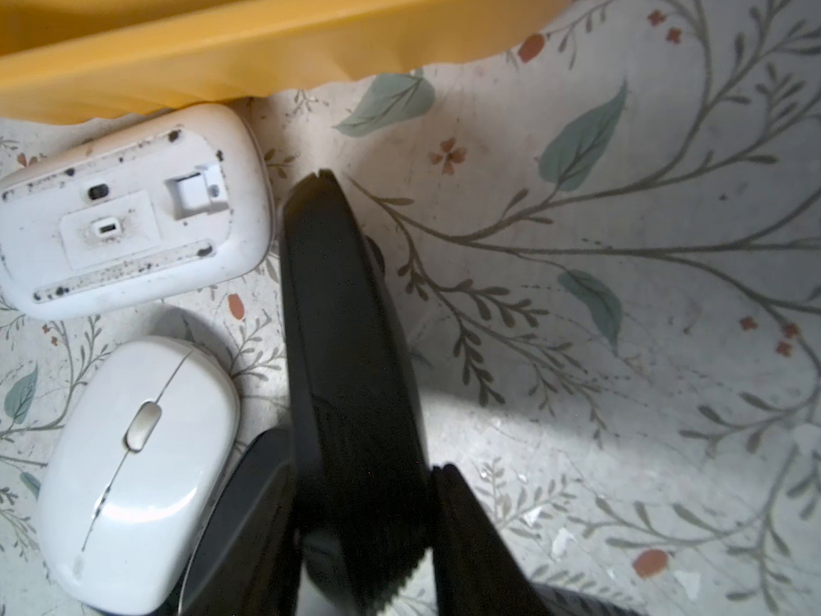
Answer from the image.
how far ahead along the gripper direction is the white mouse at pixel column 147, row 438 about 3.2 cm
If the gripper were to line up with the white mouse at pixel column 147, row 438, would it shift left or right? left
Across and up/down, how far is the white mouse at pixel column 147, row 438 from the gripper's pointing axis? left 7.8 cm, down 2.4 cm
